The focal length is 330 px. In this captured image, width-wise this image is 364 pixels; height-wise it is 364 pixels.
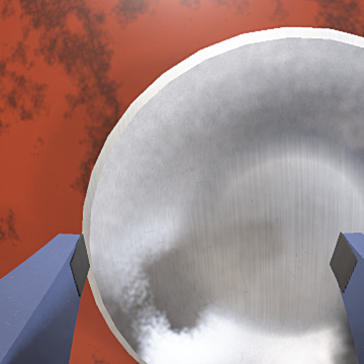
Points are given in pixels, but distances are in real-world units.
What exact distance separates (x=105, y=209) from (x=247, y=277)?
64mm

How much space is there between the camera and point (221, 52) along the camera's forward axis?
89mm

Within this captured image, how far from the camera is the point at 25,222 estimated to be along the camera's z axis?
0.503 ft

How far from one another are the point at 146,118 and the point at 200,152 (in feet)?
0.090

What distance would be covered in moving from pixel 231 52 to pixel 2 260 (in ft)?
0.516

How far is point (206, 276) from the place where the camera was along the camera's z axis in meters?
0.136

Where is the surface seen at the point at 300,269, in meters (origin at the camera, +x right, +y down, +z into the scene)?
(0.049, 0.036, 0.127)

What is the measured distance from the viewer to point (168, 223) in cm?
12.9

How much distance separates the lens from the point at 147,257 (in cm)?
12.8

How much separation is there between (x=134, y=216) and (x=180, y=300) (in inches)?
1.65

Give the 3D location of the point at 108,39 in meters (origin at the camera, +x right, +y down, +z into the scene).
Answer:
(-0.030, -0.058, 0.125)

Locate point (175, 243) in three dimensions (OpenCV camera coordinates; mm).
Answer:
(-3, 24, 132)

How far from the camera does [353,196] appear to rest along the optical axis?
117mm

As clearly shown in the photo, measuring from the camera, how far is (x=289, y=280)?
0.129 m

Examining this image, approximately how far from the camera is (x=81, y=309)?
0.521 ft

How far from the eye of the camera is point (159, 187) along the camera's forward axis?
0.122 m

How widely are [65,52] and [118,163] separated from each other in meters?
0.062
